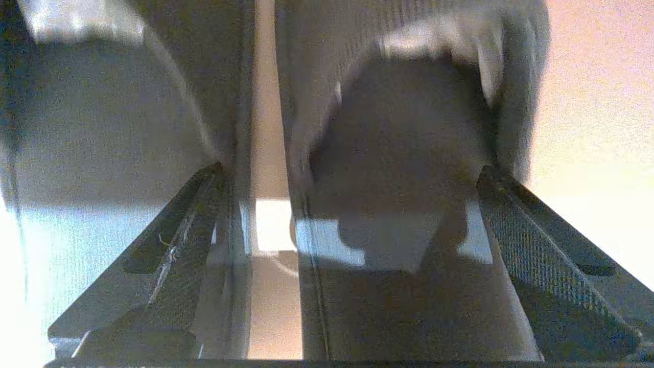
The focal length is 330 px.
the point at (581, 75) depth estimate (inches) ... 5.7
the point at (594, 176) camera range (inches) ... 5.5
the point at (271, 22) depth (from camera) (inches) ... 5.5
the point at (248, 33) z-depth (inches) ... 5.4
